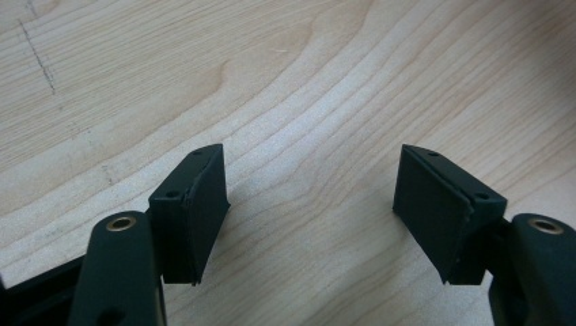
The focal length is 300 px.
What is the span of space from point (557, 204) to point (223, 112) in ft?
0.468

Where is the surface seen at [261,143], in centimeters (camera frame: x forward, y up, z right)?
(12.6, 0.9, -1.1)

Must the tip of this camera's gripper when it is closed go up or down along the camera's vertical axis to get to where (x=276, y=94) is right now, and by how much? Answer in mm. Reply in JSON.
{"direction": "up", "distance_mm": 39}

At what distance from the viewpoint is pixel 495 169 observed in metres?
0.122

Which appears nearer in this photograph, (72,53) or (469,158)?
(469,158)

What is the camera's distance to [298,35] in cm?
15.3

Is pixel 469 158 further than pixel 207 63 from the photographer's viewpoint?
No

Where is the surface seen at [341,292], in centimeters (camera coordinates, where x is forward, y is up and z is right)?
(10.2, -4.5, 1.9)

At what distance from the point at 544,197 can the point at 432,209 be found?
0.074 m

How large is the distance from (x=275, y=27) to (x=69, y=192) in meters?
0.121

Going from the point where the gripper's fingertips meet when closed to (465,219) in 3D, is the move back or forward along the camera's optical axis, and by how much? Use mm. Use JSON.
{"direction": "back", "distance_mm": 45}

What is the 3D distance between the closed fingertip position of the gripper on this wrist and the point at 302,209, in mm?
11

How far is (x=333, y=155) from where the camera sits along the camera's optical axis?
0.407ft

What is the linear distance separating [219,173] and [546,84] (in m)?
0.159

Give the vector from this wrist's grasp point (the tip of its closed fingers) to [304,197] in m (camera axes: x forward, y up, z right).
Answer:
(0.003, -0.006, -0.003)

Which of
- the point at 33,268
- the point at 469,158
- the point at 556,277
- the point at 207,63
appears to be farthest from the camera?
the point at 207,63

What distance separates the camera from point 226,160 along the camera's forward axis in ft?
0.402

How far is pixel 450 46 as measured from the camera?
0.150 meters

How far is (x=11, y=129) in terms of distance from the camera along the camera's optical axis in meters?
0.125

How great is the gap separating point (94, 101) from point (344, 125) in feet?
0.374

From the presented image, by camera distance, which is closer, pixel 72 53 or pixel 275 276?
pixel 275 276

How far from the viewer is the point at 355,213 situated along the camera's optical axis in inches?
4.48

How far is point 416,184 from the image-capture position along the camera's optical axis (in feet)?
0.284

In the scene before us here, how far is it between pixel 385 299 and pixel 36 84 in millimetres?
176

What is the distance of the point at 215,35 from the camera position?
0.152 meters

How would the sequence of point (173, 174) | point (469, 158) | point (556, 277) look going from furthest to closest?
point (469, 158)
point (173, 174)
point (556, 277)

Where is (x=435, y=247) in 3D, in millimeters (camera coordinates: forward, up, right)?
(80, -23, 40)
